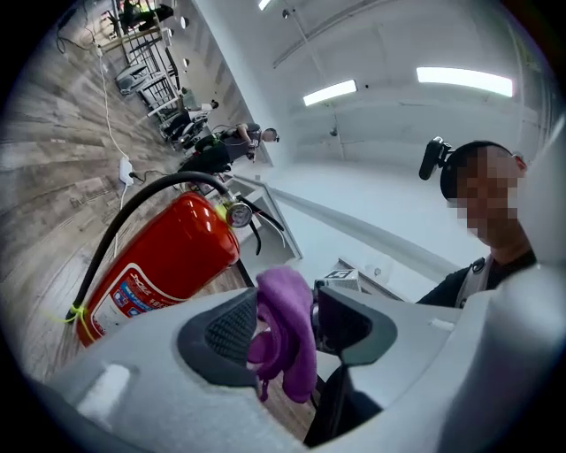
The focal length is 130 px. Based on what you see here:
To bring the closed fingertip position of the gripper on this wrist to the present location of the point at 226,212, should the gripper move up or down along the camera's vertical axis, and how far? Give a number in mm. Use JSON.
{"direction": "up", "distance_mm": 67}

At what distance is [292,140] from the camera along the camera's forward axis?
3.588 meters

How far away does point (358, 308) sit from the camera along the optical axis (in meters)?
0.056

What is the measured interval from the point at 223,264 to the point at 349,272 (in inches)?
9.32

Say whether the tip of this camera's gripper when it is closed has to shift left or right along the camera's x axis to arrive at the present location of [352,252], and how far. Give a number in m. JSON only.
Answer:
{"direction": "right", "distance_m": 0.702}

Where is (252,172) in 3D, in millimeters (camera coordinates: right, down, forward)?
(-1078, -1645, 4146)

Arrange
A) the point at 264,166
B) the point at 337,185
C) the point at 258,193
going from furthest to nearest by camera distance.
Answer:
the point at 264,166
the point at 337,185
the point at 258,193

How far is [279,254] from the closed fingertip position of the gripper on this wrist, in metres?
1.615

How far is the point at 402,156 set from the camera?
1.694m

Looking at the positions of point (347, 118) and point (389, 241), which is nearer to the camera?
point (389, 241)

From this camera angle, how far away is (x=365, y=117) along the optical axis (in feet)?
6.077

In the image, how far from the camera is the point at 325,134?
269.8cm

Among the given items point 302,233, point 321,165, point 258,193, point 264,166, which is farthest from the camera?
point 264,166

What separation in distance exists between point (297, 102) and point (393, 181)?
296.3 cm

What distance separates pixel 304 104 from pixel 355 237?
128.72 inches

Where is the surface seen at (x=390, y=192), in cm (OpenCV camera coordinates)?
(142.9, -42.2, 153.0)

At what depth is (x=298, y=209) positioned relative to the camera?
2273 mm

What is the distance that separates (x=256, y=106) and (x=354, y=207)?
3429 mm

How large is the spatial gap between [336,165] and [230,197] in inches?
118.64

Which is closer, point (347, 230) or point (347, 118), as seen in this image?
point (347, 230)

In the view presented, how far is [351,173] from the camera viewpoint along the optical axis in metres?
2.219

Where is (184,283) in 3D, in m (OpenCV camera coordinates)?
(-0.128, 0.076, 0.137)

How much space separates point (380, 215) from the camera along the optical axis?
1.345 meters

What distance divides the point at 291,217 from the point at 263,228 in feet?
1.605

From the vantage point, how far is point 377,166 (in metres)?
2.094

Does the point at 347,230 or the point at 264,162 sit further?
the point at 264,162

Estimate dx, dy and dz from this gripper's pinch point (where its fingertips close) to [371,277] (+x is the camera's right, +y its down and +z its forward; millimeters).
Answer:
(426, 219, 470)
